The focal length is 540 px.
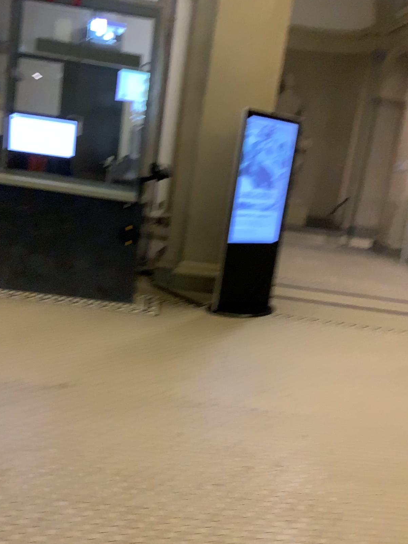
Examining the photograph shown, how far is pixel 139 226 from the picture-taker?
463 centimetres

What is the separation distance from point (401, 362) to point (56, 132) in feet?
11.2

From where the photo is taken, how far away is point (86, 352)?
3488mm

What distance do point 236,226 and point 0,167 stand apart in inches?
82.3

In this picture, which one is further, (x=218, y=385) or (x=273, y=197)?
(x=273, y=197)

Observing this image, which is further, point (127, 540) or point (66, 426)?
point (66, 426)

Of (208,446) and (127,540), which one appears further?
(208,446)

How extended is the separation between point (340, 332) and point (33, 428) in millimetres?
2890

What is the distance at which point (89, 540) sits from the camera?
1.90 meters

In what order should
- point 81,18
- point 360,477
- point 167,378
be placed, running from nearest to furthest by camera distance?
point 360,477 < point 167,378 < point 81,18

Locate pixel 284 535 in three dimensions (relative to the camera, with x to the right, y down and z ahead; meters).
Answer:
(0.30, 1.00, 2.08)

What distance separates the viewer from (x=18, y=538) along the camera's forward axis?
1862 millimetres

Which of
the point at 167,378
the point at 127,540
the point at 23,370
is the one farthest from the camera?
the point at 167,378

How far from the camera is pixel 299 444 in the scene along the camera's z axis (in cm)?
274

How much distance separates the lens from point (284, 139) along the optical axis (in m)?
4.75

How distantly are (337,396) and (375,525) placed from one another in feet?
3.96

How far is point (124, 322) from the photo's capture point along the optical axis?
4153mm

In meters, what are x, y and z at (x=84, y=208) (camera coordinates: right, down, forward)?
(-1.03, -0.55, 4.57)

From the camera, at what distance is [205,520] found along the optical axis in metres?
2.09

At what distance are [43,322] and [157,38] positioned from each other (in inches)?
96.7

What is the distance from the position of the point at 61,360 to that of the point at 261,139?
2539 mm

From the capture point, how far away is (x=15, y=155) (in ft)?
15.0

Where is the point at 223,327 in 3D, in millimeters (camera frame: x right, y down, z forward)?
(157, 449, 4373)
